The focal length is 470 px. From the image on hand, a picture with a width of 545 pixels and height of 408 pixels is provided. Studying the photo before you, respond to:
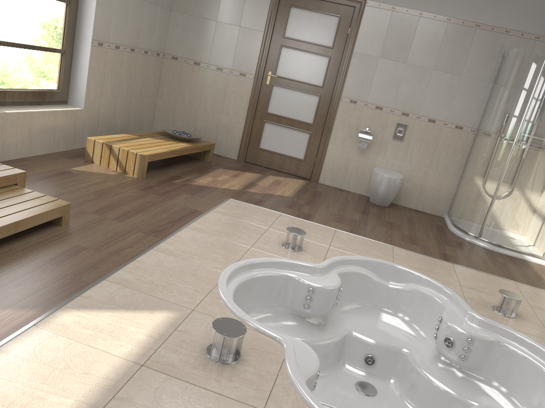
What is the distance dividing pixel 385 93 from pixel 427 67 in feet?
1.70

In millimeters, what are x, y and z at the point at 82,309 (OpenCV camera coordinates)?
(-845, 471, 2102)

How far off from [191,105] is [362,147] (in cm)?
220

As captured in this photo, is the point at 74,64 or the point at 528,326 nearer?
the point at 528,326

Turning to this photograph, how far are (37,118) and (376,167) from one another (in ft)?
11.5

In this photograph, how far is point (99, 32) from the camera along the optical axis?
14.9 feet

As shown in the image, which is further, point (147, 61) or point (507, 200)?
point (147, 61)

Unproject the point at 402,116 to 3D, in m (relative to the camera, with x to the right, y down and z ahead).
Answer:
(1.49, -1.00, 5.40)

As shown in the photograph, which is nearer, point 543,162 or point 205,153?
point 543,162

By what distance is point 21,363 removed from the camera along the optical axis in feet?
5.56

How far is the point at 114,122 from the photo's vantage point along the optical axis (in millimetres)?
5258

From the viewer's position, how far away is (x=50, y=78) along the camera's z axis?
4.36m

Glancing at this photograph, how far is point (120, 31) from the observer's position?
16.0 feet

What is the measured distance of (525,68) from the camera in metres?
4.39

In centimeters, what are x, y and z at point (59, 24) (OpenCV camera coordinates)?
(-193, -163, 427)

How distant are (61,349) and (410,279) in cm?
249

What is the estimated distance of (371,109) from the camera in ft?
17.9

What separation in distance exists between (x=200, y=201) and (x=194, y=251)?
1.07m

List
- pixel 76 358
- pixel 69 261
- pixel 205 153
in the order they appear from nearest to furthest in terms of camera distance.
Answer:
pixel 76 358 < pixel 69 261 < pixel 205 153

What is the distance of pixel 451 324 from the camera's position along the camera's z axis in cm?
295

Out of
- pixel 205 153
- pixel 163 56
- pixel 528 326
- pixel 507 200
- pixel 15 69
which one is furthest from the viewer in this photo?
pixel 163 56

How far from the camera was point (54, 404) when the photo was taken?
1.55 metres

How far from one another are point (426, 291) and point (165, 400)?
225cm
